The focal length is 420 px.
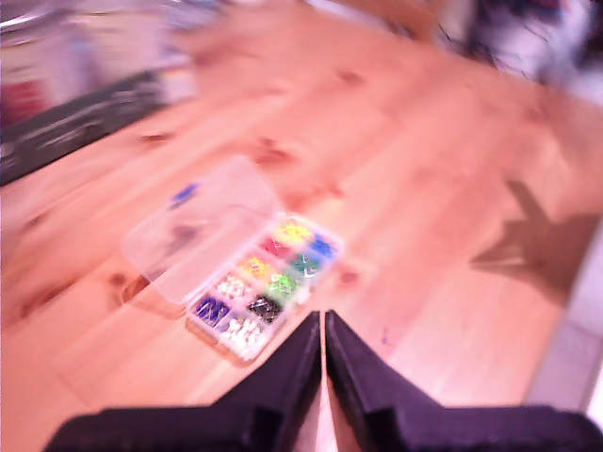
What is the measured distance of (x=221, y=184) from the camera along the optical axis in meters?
0.41

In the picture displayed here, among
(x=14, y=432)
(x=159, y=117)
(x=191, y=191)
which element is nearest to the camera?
(x=14, y=432)

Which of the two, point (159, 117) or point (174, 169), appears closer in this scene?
point (174, 169)

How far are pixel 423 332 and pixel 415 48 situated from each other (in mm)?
442

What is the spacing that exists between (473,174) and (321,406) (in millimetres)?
271

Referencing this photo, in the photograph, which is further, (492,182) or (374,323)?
(492,182)

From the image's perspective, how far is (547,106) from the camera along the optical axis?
1.641ft

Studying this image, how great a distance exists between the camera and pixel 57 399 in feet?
0.92

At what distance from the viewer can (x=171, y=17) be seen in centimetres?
61.3

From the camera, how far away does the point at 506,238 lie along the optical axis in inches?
14.44

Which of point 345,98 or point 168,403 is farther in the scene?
point 345,98

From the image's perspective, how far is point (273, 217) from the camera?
0.37 meters

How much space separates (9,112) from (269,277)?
28.6 cm

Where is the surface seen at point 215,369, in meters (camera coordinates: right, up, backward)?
(-0.063, -0.094, -0.290)

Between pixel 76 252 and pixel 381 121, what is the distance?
33.3cm

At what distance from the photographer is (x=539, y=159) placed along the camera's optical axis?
1.433ft

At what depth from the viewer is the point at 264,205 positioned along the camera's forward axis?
0.39 m

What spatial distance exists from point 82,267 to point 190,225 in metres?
0.09

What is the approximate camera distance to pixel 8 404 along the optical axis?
0.909ft

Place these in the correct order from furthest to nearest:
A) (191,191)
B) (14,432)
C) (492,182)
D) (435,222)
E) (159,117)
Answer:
(159,117), (492,182), (435,222), (191,191), (14,432)

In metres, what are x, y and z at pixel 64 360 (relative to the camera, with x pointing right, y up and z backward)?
(-0.168, -0.089, -0.296)

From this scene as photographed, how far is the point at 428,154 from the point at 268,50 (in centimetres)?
28.7

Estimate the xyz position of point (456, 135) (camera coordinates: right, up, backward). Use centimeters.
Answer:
(16.1, 10.4, -46.4)
